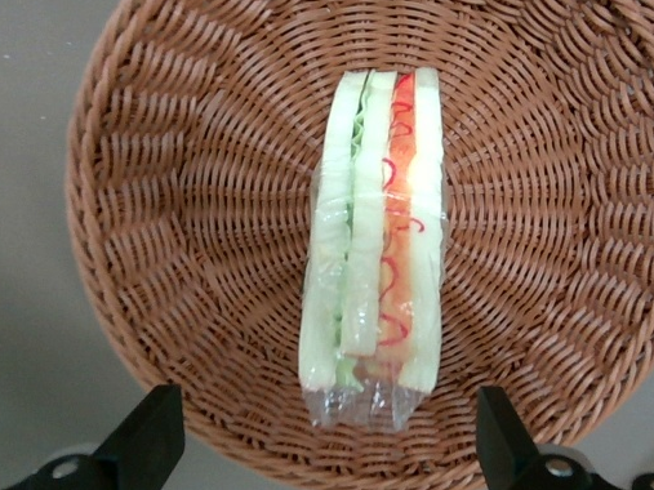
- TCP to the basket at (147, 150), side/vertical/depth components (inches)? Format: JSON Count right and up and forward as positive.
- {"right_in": -3.9, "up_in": 3.1, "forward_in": 3.9}
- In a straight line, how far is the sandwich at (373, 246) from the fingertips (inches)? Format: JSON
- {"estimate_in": 2.1}
